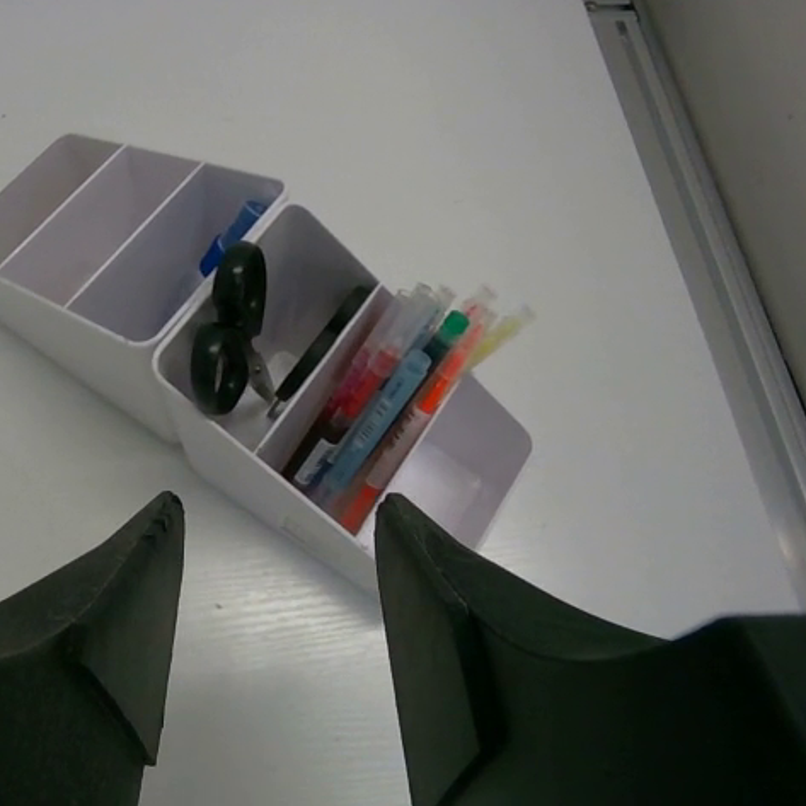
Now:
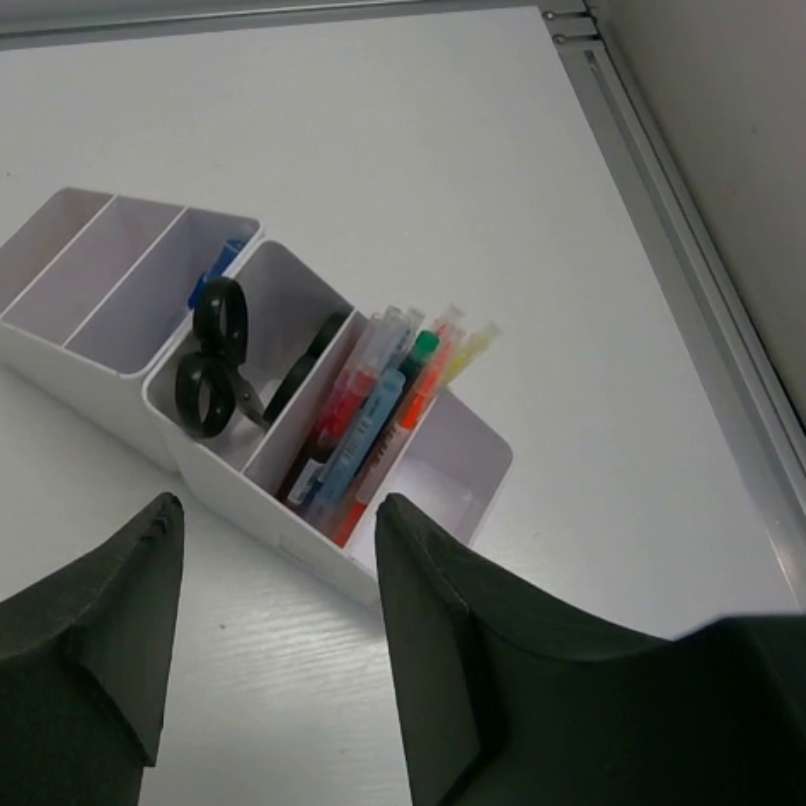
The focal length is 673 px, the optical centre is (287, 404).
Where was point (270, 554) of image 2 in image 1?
[270, 533]
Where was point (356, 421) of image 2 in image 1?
[375, 403]
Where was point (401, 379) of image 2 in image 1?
[426, 361]
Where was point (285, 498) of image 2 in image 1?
[292, 478]
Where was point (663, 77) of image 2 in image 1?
[697, 55]
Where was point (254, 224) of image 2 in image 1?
[278, 185]
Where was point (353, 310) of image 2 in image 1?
[378, 285]
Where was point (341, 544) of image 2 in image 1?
[348, 527]
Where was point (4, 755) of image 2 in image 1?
on the gripper
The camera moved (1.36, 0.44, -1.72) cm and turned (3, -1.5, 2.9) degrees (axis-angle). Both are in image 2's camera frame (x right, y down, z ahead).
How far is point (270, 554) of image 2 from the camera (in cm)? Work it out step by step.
Same point in image 1: (270, 533)
Lens distortion: small
Corrected for the turn = (270, 533) rotated by (-3, 1.5, -2.9) degrees = (295, 570)
Parallax in x = 295 - 270 = 25 px
Pixels from centre = 295 - 287 = 8 px
Depth = (focal length × move right - pixels from centre × move ahead) / parallax = (673 × 1.36 - 8 × (-1.72)) / 25 = (915.28 - (-13.76)) / 25 = 929.04 / 25 = 37.2 cm
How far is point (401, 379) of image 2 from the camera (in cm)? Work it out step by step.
Same point in image 1: (426, 361)
Lens distortion: small
Corrected for the turn = (426, 361) rotated by (-3, 1.5, -2.9) degrees = (443, 389)
Parallax in x = 443 - 401 = 42 px
Pixels from centre = 443 - 287 = 156 px
Depth = (focal length × move right - pixels from centre × move ahead) / parallax = (673 × 1.36 - 156 × (-1.72)) / 42 = (915.28 - (-268.32)) / 42 = 1183.6 / 42 = 28.2 cm
